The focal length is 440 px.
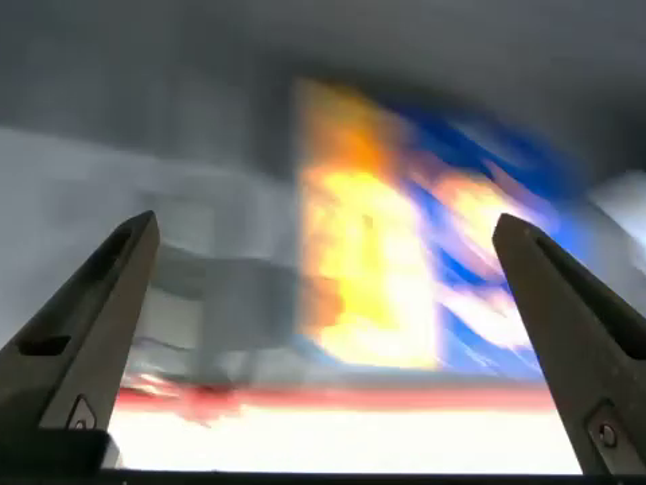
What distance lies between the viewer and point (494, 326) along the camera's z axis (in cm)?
25.7

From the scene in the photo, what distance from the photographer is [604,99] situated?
42.6 cm

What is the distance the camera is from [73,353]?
7.2 centimetres

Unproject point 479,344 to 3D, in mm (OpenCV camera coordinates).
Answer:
(87, 57, 252)

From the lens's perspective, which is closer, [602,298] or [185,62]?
[602,298]

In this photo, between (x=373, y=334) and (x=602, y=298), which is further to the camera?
(x=373, y=334)

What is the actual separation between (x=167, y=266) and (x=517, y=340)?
0.680ft

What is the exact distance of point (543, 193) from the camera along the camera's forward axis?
0.978 ft

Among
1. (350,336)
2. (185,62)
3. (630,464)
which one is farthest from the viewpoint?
(185,62)

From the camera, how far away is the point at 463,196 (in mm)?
273

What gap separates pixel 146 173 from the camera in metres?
0.261

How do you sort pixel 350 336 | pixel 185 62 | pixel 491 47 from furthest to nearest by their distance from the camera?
pixel 491 47 > pixel 185 62 > pixel 350 336

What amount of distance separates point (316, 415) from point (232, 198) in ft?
0.472

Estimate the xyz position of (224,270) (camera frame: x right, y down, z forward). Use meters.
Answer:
(-0.061, 0.017, 0.263)

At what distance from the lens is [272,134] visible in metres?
0.298

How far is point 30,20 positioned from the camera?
0.260 meters

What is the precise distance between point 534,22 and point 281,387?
1.283ft

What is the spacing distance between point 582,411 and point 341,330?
0.147m

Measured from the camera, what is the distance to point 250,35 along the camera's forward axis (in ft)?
1.029

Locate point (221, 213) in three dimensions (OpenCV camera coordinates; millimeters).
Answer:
(-65, -18, 272)

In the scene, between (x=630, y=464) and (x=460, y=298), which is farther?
(x=460, y=298)

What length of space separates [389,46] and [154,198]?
22.2cm

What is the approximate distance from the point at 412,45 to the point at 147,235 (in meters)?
0.316
